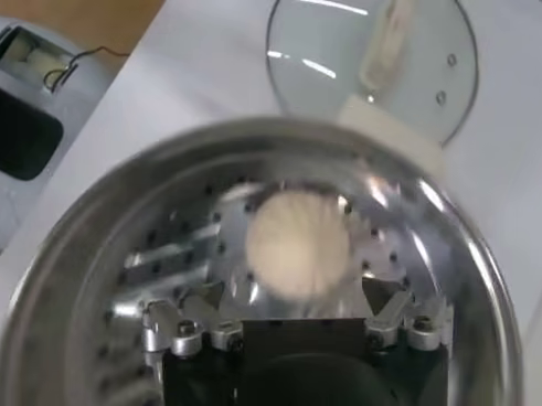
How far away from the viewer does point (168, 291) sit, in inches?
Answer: Roughly 11.1 in.
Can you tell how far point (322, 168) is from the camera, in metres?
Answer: Roughly 0.272 m.
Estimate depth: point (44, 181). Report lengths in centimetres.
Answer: Roughly 90.1 cm.
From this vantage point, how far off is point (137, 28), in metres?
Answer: Roughly 1.167 m.
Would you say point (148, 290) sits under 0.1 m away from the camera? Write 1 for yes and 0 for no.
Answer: 0
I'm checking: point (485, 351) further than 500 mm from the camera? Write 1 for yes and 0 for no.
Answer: 0
